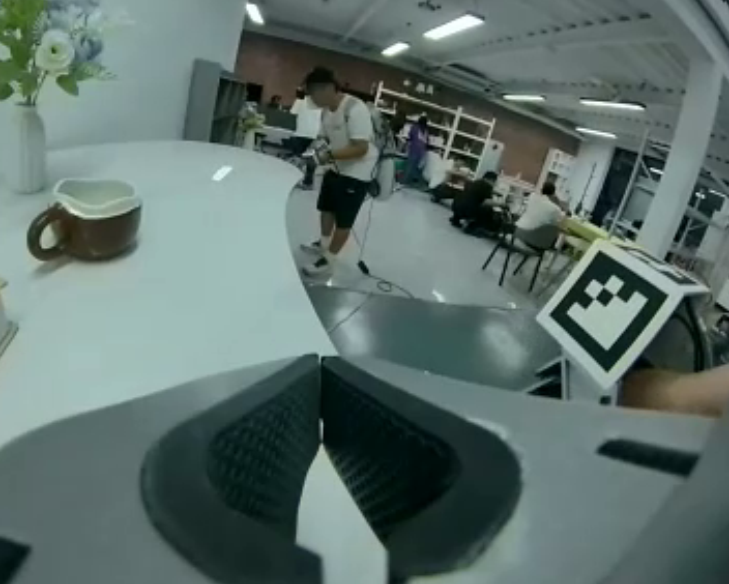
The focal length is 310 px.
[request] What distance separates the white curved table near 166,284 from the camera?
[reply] 0.9 ft
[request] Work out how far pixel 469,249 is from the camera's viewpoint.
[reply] 12.0 ft
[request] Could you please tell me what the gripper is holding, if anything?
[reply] Nothing; it appears empty
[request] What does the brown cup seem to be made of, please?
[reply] Glazed ceramic, it seems
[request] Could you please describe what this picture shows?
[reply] A gripper is beside a white curved table with a brown cup and a vase of flowers on it, in a large room where several people are standing, crouching or sitting.
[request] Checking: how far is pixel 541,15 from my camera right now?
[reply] 7.5 ft
